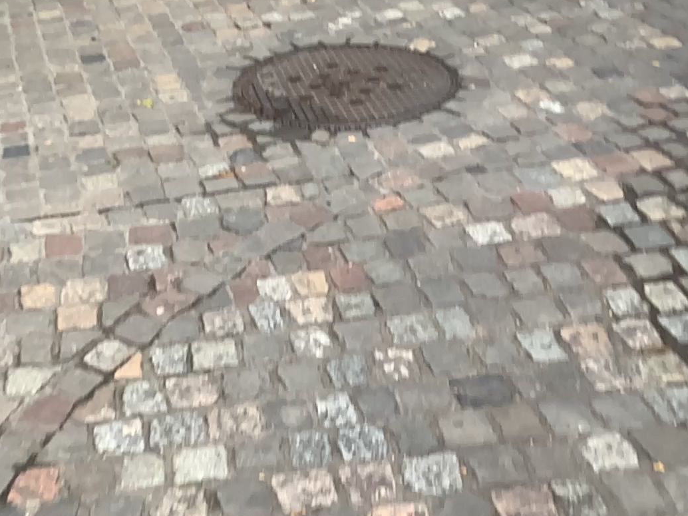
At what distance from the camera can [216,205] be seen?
2.75 m

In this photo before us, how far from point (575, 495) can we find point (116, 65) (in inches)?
92.4

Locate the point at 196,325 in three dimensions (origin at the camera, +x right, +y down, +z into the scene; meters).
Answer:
(-0.32, 0.15, 2.30)

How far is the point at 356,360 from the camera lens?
2204 millimetres

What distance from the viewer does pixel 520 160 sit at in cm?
294

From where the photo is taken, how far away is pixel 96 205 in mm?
2734

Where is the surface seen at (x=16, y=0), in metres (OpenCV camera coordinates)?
(-1.37, -1.08, 4.32)

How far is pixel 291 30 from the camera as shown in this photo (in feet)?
12.7

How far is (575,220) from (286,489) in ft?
3.78

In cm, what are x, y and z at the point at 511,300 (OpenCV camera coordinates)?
(37, 9, 239)

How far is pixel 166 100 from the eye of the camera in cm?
332

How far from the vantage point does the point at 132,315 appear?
2.33 meters

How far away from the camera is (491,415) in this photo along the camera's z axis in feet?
6.79

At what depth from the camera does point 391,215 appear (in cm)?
269

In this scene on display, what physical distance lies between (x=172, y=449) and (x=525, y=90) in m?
1.85
